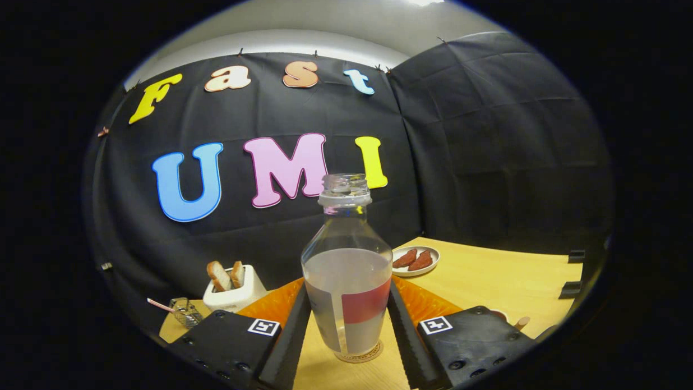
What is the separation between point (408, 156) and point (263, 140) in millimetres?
821

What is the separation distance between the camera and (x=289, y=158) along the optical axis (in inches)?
25.98

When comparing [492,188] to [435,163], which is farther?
[435,163]

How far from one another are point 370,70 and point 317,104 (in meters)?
0.680

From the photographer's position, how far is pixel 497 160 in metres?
0.688

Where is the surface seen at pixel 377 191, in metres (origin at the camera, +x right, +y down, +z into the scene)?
(0.147, -0.019, 0.874)

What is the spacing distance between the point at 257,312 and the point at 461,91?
1249mm

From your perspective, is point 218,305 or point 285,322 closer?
point 285,322

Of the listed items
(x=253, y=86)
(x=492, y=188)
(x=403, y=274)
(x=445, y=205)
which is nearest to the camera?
(x=403, y=274)

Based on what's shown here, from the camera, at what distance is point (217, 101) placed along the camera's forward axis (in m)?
0.512

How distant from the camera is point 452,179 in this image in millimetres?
928

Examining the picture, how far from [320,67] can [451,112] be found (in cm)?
80.9

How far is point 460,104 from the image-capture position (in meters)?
0.776

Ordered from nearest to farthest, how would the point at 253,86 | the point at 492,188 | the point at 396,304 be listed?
the point at 396,304
the point at 253,86
the point at 492,188

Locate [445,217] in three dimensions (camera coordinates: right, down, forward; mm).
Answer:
(599, 150, 991)

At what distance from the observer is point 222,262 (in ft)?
1.552

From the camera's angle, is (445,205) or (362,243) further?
(445,205)

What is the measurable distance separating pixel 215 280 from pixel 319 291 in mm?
333

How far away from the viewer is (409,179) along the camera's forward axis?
1.030 meters

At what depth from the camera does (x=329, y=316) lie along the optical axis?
3.76 inches

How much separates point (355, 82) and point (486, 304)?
1.293 m

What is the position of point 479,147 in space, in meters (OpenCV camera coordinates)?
(0.701, -0.298, 0.757)

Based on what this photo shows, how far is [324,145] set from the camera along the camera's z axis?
74.9 centimetres
